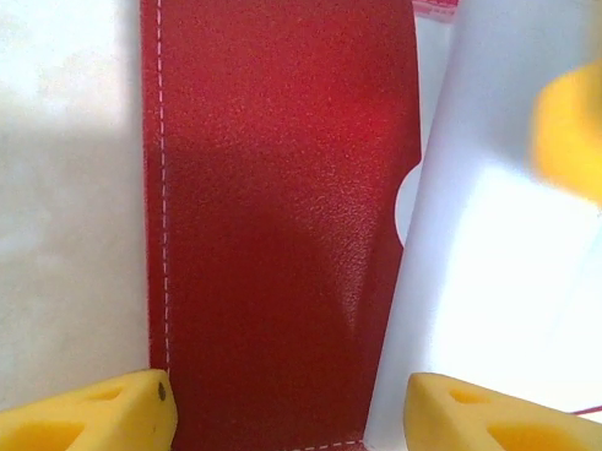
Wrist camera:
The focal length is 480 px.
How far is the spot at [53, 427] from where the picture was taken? approximately 0.070 m
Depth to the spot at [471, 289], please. approximately 0.108 m
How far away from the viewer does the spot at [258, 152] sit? approximately 0.098 m
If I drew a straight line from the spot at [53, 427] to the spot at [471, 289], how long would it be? approximately 0.085 m
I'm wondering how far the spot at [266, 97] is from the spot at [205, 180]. approximately 0.021 m
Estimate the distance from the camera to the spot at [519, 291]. approximately 0.111 m
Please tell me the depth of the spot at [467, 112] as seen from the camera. approximately 0.105 m
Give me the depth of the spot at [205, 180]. approximately 0.094 m
